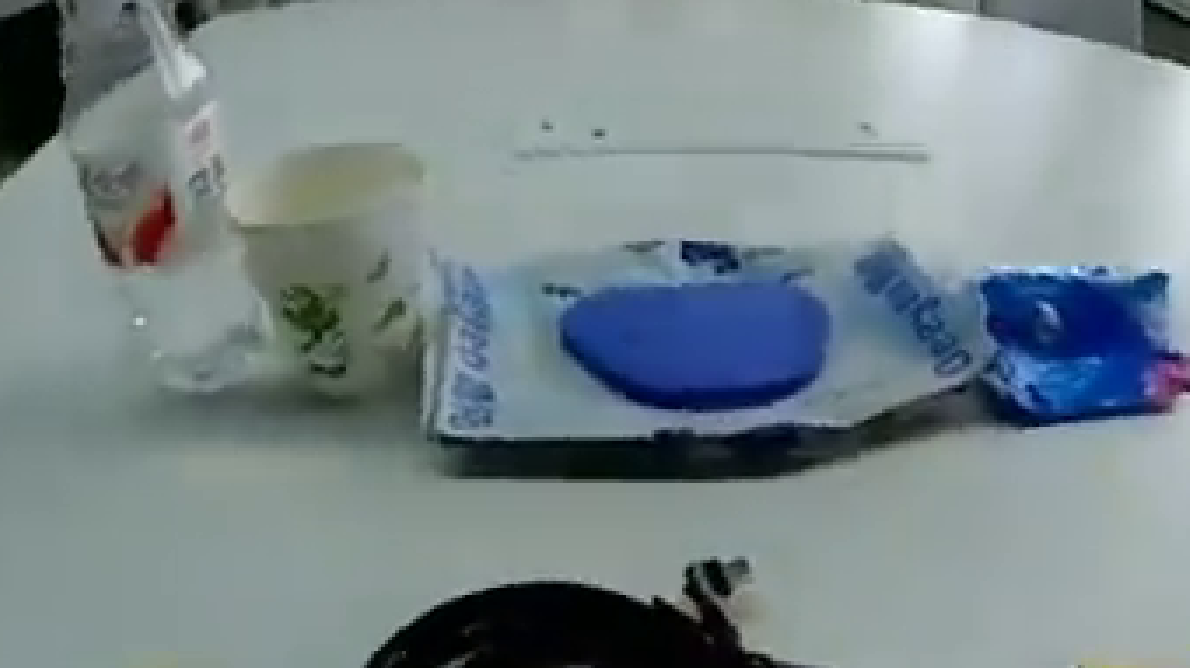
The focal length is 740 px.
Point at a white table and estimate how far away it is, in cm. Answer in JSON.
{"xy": [978, 585], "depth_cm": 21.3}
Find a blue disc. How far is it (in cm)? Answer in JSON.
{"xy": [680, 340], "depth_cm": 28.2}
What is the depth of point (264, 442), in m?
0.244
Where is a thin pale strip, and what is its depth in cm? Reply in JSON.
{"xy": [715, 145], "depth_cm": 46.5}
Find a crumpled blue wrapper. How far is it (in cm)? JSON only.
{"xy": [1083, 337], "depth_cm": 30.3}
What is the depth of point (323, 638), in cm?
18.7
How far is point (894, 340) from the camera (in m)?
0.289
